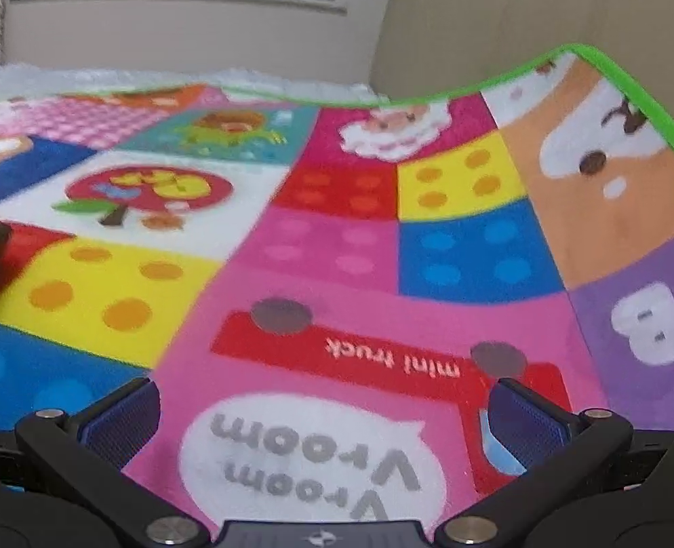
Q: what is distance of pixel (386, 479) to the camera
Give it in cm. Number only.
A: 16
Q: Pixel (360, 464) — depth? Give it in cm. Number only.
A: 17
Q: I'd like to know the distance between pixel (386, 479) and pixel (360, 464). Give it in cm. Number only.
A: 1
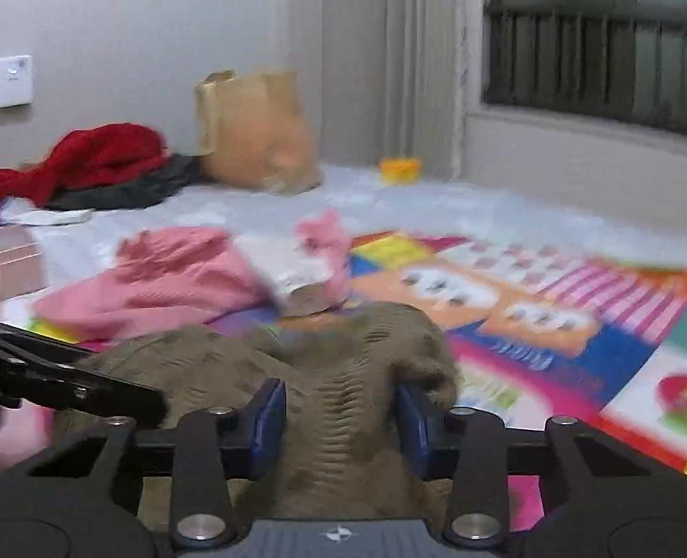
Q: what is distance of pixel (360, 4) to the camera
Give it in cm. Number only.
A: 214
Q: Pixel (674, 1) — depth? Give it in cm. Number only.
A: 144
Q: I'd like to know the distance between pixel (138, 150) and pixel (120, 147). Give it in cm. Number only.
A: 6
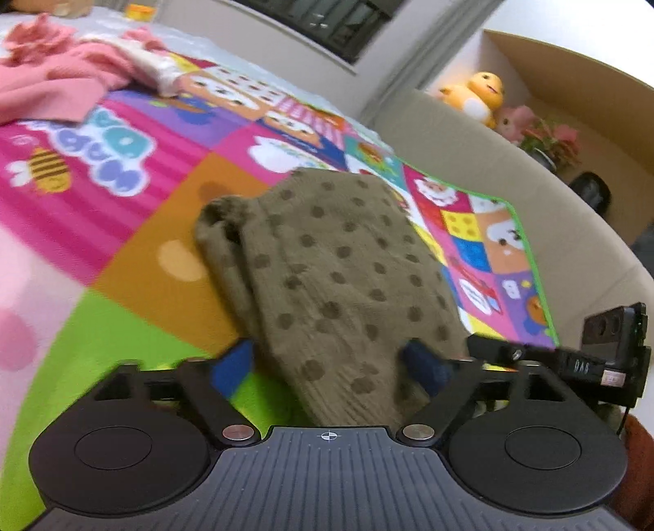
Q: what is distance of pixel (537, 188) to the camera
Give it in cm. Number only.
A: 65
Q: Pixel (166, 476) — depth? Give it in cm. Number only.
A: 4
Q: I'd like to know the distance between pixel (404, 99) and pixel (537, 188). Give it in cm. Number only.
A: 93
